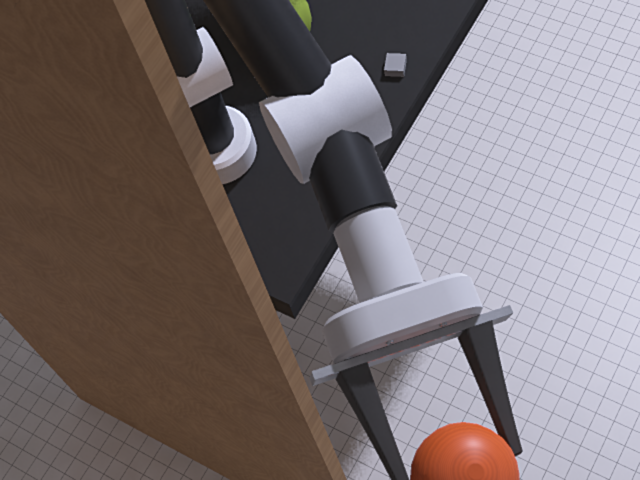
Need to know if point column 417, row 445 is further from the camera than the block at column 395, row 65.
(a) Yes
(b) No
a

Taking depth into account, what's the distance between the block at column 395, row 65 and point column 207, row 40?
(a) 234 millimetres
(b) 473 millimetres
a

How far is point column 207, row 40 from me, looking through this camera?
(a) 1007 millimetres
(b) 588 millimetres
a

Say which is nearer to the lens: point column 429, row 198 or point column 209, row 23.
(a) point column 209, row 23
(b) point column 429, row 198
a

